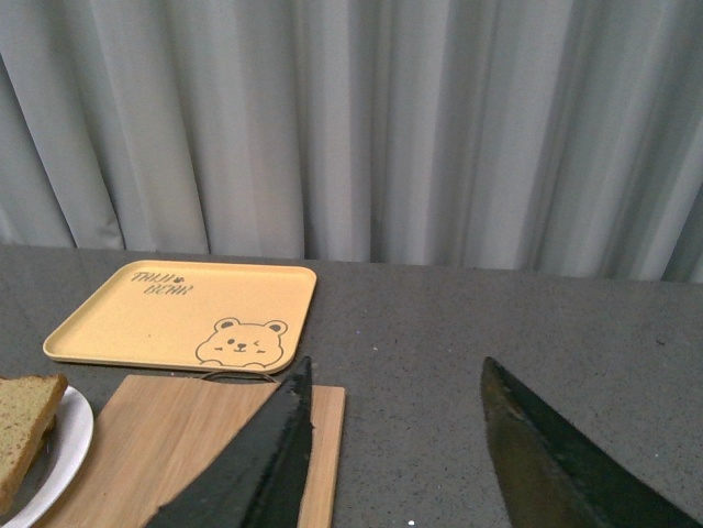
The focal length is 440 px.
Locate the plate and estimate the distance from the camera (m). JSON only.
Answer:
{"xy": [71, 440], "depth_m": 0.389}

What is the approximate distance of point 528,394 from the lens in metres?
0.085

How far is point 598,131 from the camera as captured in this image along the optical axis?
2.006ft

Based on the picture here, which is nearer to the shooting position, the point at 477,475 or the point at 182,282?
the point at 477,475

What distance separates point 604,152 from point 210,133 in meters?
0.567

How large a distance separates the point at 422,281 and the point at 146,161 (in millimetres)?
450

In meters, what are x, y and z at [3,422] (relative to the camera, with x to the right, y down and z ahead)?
(-0.295, 0.130, 0.367)

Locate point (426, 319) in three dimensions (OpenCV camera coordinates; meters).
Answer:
(0.100, 0.067, 0.586)

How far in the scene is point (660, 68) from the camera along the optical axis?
548mm

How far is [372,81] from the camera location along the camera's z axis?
24.11 inches

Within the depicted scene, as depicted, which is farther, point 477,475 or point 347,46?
point 347,46

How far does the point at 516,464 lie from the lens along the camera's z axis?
81mm

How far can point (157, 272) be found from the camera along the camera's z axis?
0.689m

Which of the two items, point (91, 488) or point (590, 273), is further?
point (590, 273)

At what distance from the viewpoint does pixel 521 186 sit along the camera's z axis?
0.645 meters

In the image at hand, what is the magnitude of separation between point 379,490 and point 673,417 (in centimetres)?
31.5

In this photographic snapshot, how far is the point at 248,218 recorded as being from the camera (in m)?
0.700

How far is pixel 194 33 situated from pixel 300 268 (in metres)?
0.353
